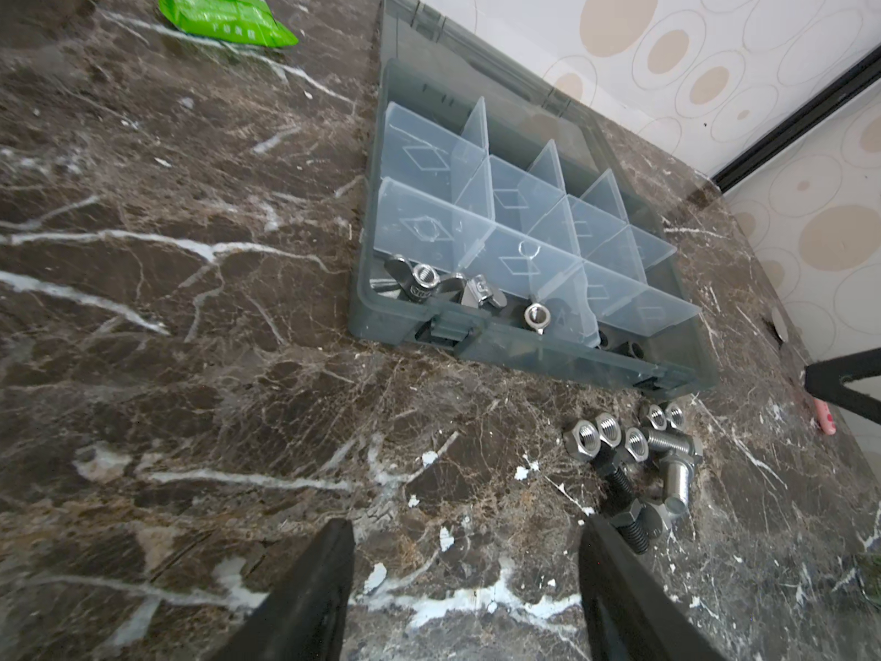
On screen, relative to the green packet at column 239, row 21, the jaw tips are lower.
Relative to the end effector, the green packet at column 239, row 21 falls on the left.
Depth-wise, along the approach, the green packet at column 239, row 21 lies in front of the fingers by 26 cm.
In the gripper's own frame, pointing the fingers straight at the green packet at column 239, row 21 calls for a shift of 15 cm to the left and 15 cm up.
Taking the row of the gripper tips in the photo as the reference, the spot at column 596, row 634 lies below it.
